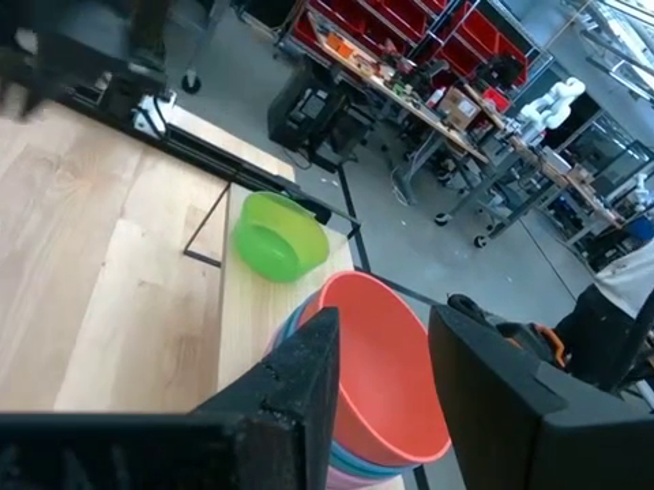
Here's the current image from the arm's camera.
Q1. Does reaching the green bowl located at (278,237) mean moving the hand left or right? Format: JSON
A1. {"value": "left"}

Q2. Distance from the end of the fingers to the orange bowl located at (375,349), please. Answer in centimeters. Format: JSON
A2. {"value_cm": 26.4}

Q3. What's the camera depth reading for the green bowl located at (278,237)? Answer in centimeters. Format: JSON
A3. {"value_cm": 51.6}

